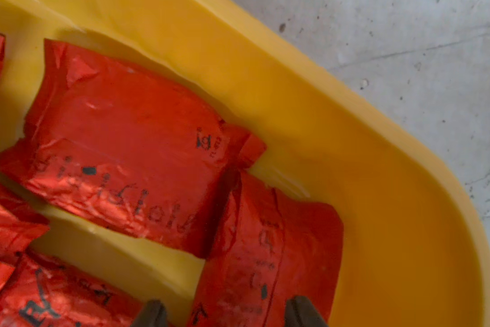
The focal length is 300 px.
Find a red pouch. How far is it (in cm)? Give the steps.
Pixel: (127, 151)
Endpoints: (31, 107), (219, 190)
Size in the image = √((219 − 31)² + (190 − 107)²) = 206 px
Real size ≈ 7.7 cm
Depth = focal length × real size / size in the image = 300 × 7.7 / 206 = 11.2 cm
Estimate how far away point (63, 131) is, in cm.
10.9
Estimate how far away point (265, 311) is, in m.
0.105
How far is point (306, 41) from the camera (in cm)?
15.2
